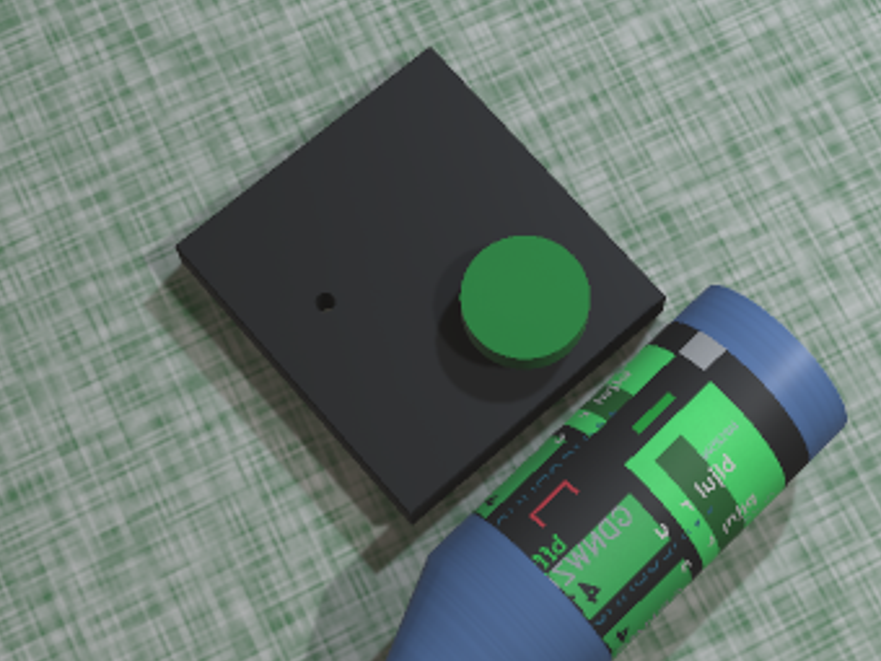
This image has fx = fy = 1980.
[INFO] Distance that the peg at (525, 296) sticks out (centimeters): 1 centimeter
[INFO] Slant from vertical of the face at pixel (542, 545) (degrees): 81 deg
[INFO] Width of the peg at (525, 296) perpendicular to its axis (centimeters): 4 centimeters
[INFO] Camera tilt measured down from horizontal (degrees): 73 deg
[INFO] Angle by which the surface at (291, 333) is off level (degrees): 0 deg
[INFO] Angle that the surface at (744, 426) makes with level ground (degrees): 22 deg
